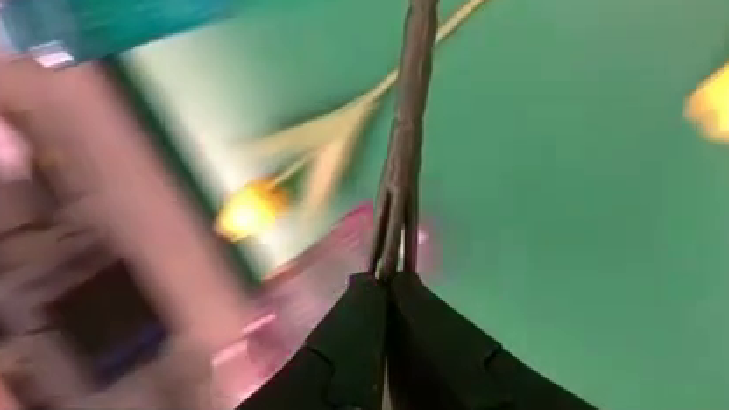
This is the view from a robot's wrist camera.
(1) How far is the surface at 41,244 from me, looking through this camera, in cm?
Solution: 291.7 cm.
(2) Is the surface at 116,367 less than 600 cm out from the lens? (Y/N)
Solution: Y.
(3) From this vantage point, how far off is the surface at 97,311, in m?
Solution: 2.591 m.
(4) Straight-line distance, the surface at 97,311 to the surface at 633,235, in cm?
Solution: 274.1 cm.
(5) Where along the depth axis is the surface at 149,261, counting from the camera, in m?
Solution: 2.698 m.
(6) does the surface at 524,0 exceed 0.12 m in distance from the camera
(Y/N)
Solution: Y.
